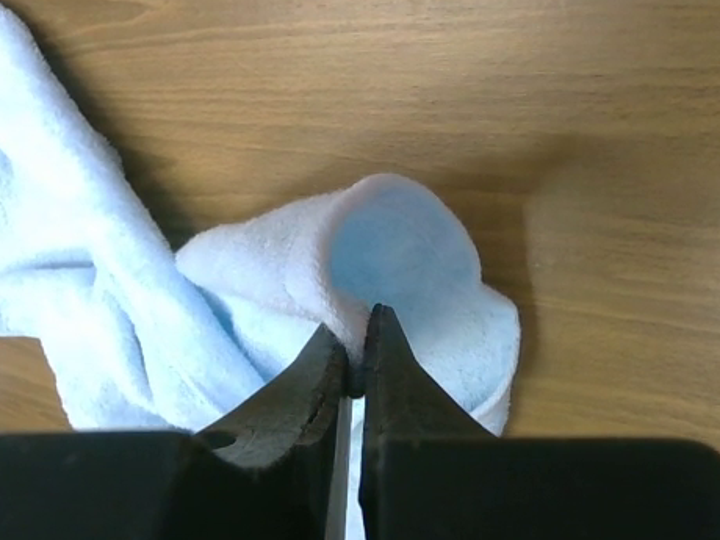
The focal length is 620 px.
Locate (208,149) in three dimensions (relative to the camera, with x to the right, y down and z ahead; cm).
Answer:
(-7.1, -5.7, 29.2)

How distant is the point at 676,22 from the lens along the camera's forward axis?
17.6 cm

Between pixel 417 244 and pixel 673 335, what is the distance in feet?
0.328

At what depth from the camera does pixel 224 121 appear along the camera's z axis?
0.921 ft

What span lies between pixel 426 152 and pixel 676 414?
135 mm

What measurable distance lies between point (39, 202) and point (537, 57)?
0.292m

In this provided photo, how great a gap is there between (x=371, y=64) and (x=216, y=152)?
0.095 metres

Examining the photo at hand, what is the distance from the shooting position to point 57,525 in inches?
1.27

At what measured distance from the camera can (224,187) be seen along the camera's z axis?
0.973 ft

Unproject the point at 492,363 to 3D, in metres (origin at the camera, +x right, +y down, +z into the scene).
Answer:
(0.049, 0.034, 0.228)

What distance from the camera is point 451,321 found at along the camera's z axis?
0.701 feet

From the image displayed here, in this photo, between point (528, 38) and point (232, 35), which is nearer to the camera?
point (528, 38)

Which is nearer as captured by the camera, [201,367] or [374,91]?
[374,91]

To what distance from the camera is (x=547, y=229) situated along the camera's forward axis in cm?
22.3

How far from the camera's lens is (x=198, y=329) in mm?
310

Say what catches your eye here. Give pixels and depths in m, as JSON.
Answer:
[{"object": "towel", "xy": [406, 244], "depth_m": 0.190}]

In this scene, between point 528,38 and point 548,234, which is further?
point 548,234

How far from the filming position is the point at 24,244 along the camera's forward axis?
38.7 centimetres
